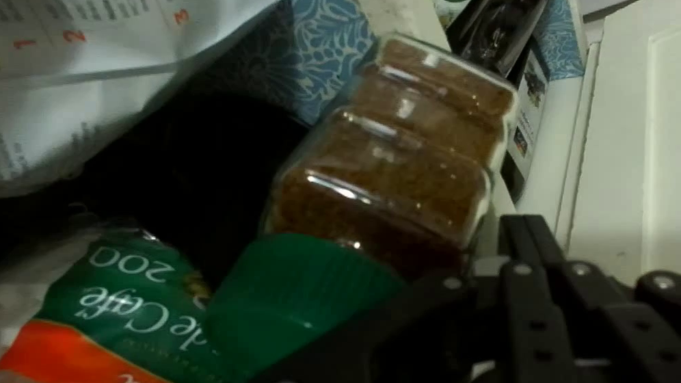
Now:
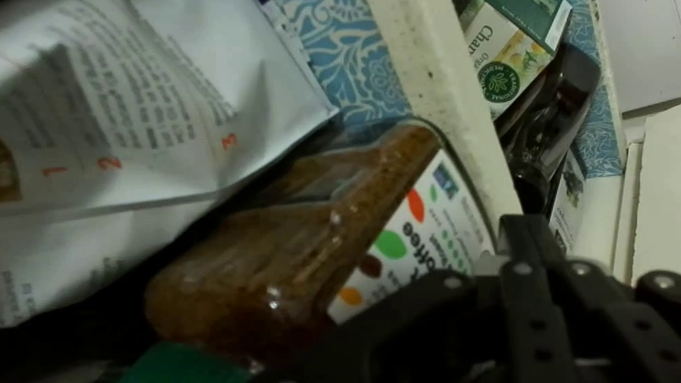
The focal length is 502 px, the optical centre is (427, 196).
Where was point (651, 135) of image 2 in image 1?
[608, 32]
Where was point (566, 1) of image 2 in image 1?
out of view
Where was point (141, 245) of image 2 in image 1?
[113, 112]
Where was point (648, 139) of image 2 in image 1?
[605, 36]
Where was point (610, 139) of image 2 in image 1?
[570, 39]
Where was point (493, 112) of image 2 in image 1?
[451, 12]
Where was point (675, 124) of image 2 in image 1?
[631, 20]
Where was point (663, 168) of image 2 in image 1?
[617, 63]
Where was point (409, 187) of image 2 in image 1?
moved
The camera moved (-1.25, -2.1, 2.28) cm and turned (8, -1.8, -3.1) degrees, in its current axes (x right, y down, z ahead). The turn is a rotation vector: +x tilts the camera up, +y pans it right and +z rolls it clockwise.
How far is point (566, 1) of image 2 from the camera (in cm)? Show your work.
Same point in image 1: out of view, so can't triangulate
Estimated depth ≈ 41.1 cm
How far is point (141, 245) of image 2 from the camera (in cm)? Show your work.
Same point in image 1: (113, 112)
Lens distortion: small
With the camera's turn undone = (113, 112) rotated by (-8, 1.8, 3.1) degrees = (142, 168)
Disparity in y = 168 - 245 = -77 px
Pixels from centre = 168 - 196 = -28 px
Depth = (focal length · move down - pixels from centre · move ahead) / disparity = (502 · (-2.1) - (-28) · 2.28) / (-77) = (-1054.2 - (-63.84)) / (-77) = -990.36 / (-77) = 12.9 cm
